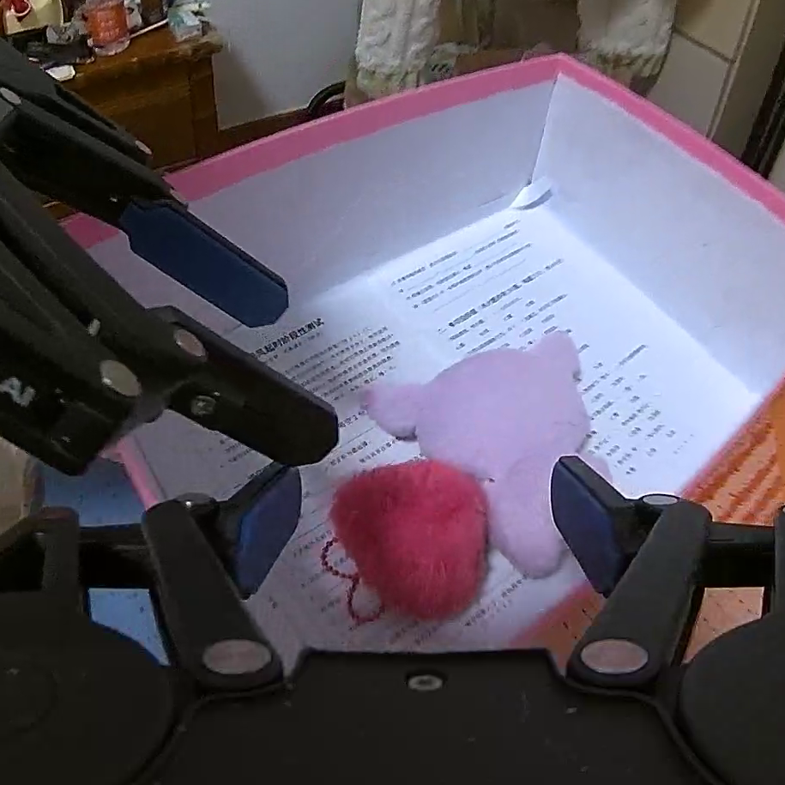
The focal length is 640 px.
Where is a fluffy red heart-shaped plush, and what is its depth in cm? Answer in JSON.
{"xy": [413, 546], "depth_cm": 21.8}
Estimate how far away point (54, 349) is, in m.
0.082
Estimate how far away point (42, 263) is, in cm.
9.5
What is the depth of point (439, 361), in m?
0.320
